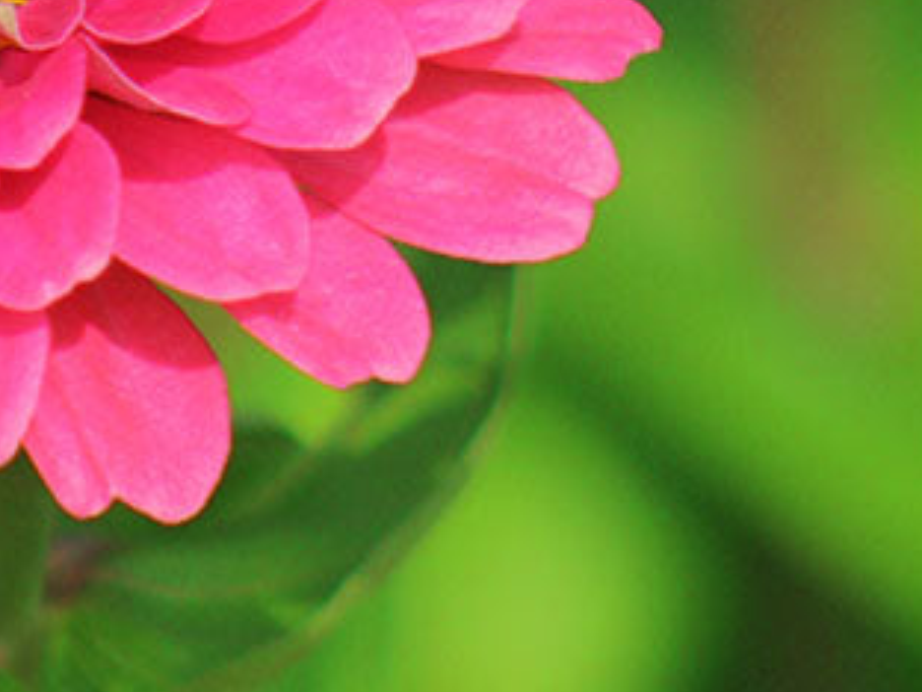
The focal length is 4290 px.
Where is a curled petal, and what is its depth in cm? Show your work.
Location: (128, 403)
Edges: (113, 273), (149, 516)
Size in pixels = √((149 - 113)² + (516 - 273)²) = 246 px
True size ≈ 1.2 cm
Distance = focal length × true size / size in pixels = 4290 × 1.2 / 246 = 20.9 cm
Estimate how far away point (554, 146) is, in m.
0.212
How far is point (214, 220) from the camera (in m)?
0.208
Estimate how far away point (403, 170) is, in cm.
21.4
